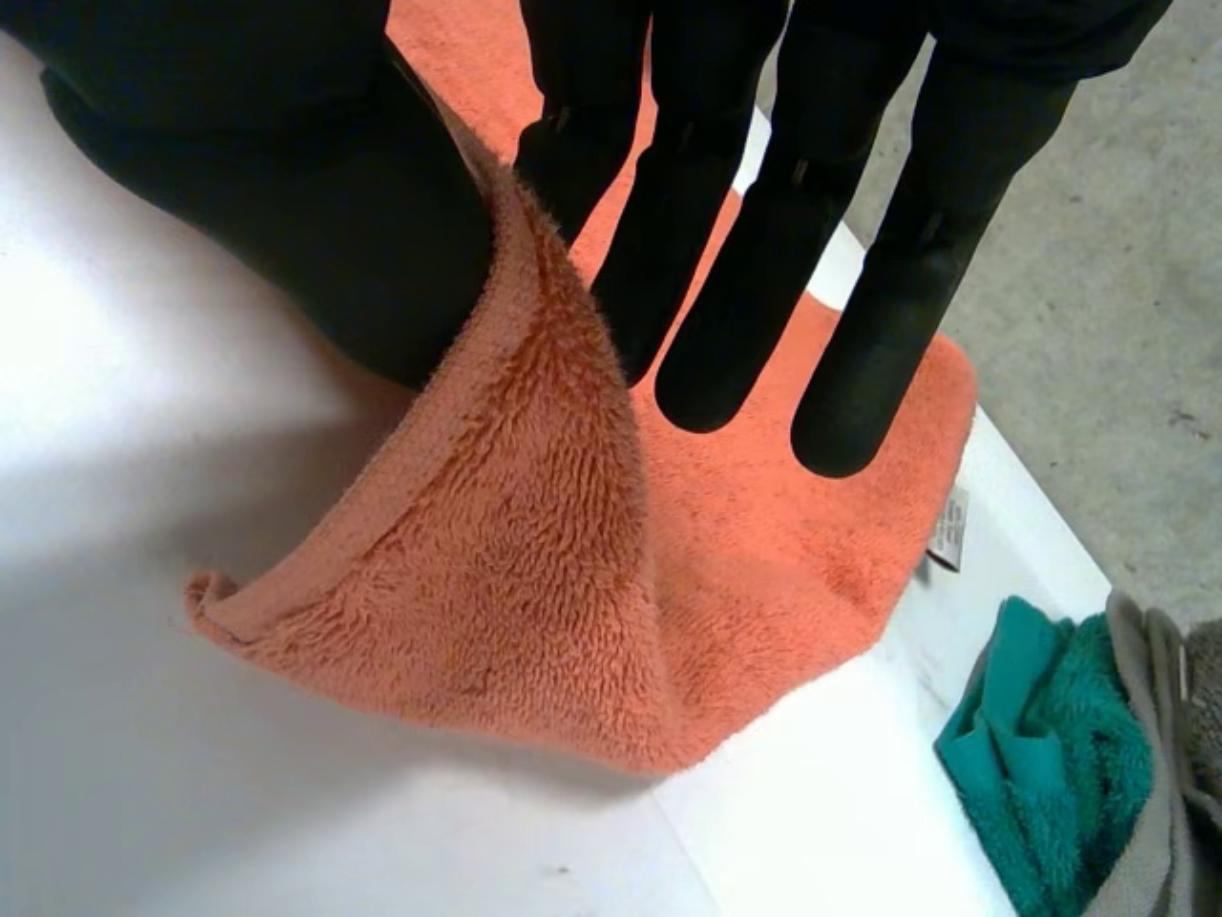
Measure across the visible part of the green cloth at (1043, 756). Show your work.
Real size ≈ 6.1 cm
Edges: (957, 787), (1138, 724)
Size in the image = sqrt((1138 - 957)^2 + (787 - 724)^2) = 192 px
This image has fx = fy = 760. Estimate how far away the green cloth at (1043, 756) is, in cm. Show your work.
Distance = focal length * real size / size in the image = 760 * 6.1 / 192 = 24.1 cm
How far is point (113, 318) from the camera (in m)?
0.152
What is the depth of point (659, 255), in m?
0.137
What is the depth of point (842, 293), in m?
0.522
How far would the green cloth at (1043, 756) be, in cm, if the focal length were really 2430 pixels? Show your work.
Distance = focal length * real size / size in the image = 2430 * 6.1 / 192 = 77.2 cm
